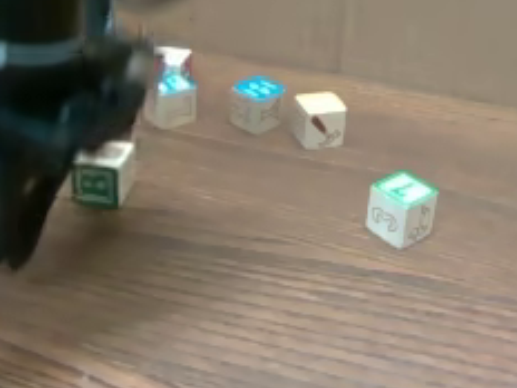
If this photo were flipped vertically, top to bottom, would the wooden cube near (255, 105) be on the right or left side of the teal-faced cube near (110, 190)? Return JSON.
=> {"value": "right"}
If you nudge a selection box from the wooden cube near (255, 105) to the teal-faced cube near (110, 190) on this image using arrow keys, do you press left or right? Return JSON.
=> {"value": "left"}
